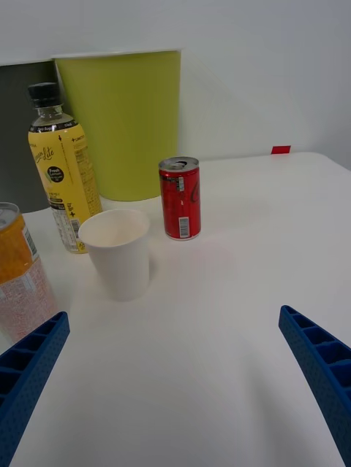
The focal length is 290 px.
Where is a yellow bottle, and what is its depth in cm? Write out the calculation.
Position in the image: (63, 183)
Opposite edges: (39, 175), (89, 158)
Size in the image = √((89 − 39)² + (175 − 158)²) = 53 px
Real size ≈ 6.1 cm
Depth = focal length × real size ÷ size in the image = 290 × 6.1 ÷ 53 = 33.4 cm
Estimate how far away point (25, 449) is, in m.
0.200
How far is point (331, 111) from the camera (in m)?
0.627
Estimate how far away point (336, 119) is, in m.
0.638
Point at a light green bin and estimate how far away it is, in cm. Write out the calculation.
Position in the image: (125, 120)
Opposite edges: (117, 56), (127, 200)
Size in the image = √((127 − 117)² + (200 − 56)²) = 144 px
Real size ≈ 22.4 cm
Depth = focal length × real size ÷ size in the image = 290 × 22.4 ÷ 144 = 45.1 cm
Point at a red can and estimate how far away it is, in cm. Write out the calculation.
Position in the image: (180, 197)
Opposite edges: (178, 156), (182, 239)
Size in the image = √((182 − 178)² + (239 − 156)²) = 83 px
Real size ≈ 11.1 cm
Depth = focal length × real size ÷ size in the image = 290 × 11.1 ÷ 83 = 38.8 cm
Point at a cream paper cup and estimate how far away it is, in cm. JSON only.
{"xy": [116, 252], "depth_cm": 26.7}
